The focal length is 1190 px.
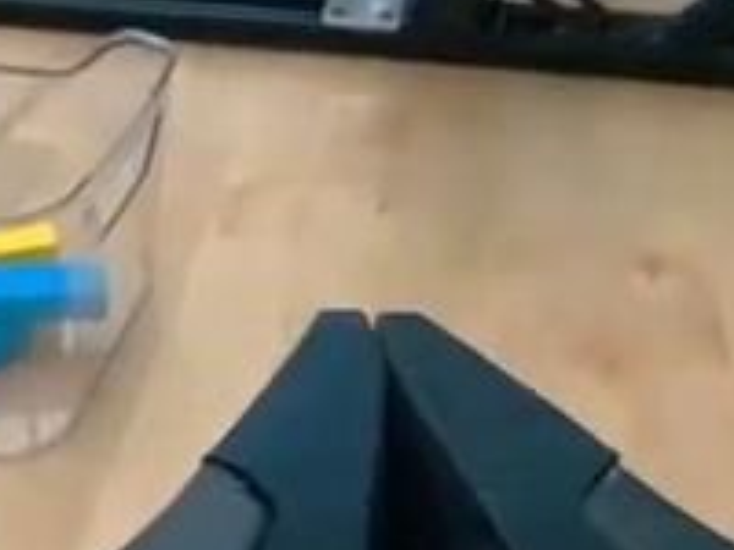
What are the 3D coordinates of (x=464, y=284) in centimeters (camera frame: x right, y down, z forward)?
(4.2, 0.3, 54.8)

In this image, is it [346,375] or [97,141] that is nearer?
[346,375]

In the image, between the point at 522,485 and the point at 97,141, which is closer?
the point at 522,485

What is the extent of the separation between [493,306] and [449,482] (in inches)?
18.15

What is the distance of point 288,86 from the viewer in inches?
28.43

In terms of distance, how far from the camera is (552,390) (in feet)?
1.599

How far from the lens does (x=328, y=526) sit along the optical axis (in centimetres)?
6.9

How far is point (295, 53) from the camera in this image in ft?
2.499

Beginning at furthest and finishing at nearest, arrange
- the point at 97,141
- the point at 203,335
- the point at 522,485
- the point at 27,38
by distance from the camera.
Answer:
the point at 27,38
the point at 97,141
the point at 203,335
the point at 522,485

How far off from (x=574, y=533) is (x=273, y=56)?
0.712 meters

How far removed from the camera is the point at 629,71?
0.756 metres

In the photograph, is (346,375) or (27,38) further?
(27,38)

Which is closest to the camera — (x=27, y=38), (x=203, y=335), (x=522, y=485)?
(x=522, y=485)

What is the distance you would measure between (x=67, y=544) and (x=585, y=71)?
48.3 cm

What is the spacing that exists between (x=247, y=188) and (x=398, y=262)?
0.098 meters

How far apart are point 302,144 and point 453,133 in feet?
0.289

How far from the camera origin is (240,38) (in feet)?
2.509

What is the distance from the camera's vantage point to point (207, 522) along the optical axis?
6.8 centimetres

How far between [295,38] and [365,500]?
710 mm

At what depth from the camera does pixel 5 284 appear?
18.33 inches

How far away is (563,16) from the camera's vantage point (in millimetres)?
774

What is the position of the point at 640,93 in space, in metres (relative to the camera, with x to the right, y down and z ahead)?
(0.165, -0.112, 0.741)

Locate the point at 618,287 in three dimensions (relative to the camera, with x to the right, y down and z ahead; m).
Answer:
(0.112, 0.005, 0.553)
